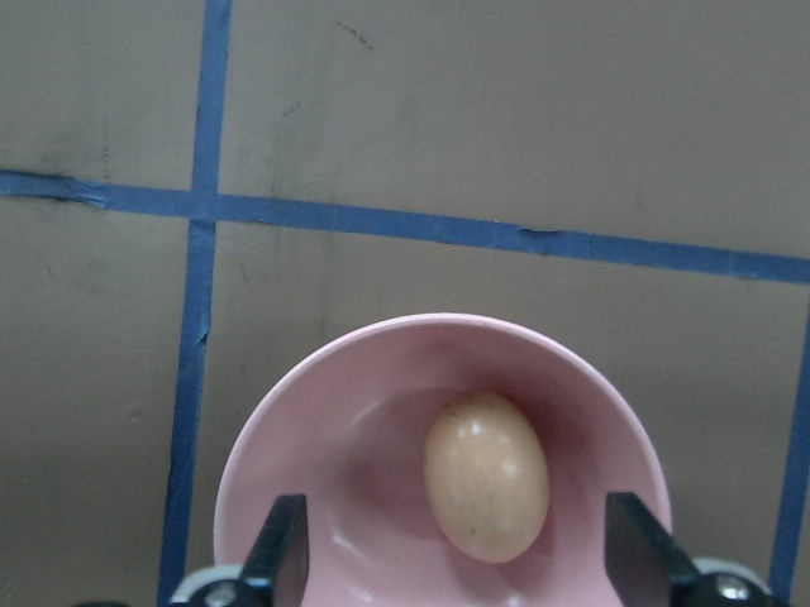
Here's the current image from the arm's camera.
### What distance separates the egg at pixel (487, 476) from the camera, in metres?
That's 0.192 metres.

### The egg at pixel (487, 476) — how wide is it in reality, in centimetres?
Around 4.2 centimetres, I'd say.

